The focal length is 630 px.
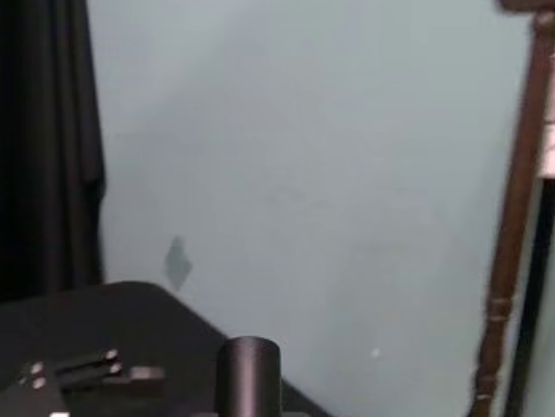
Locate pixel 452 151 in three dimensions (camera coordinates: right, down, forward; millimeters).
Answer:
(117, -38, 437)

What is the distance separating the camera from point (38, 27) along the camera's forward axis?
84.1cm

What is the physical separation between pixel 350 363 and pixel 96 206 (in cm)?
55.3

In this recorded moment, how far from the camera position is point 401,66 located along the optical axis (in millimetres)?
464

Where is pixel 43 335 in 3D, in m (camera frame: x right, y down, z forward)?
(-0.262, 0.142, 0.676)

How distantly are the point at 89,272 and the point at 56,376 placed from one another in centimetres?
65.5

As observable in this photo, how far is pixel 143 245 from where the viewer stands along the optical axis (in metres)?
0.855

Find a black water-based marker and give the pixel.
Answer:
(248, 411)

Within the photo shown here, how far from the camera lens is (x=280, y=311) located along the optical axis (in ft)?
2.024

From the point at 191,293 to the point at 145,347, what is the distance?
0.118 meters

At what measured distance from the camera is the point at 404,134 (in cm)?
46.8

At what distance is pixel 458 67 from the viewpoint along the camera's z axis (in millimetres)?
428

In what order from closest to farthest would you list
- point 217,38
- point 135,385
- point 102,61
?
point 135,385 → point 217,38 → point 102,61

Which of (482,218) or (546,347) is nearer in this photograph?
(546,347)

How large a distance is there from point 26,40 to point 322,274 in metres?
0.582

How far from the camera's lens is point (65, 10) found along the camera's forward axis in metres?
0.863

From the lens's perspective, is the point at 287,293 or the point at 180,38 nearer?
the point at 287,293

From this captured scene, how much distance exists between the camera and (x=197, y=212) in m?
0.725
